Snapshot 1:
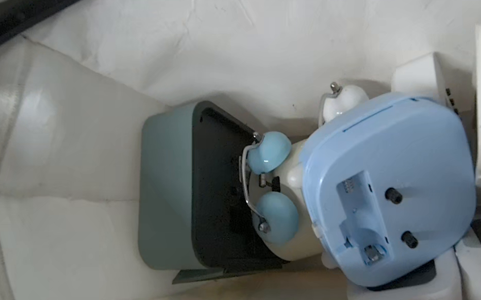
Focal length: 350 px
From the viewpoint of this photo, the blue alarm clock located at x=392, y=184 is 6.5 inches away.
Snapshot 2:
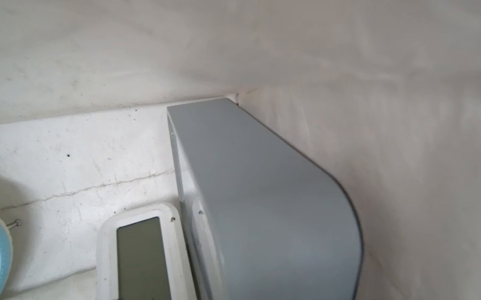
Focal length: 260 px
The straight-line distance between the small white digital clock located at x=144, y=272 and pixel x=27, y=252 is 3.5 inches.
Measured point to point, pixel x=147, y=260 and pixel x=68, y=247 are 2.5 inches apart.
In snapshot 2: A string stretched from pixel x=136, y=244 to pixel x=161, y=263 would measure 0.9 inches.
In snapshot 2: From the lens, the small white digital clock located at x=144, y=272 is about 6.7 inches away.
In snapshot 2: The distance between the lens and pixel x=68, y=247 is 7.5 inches.
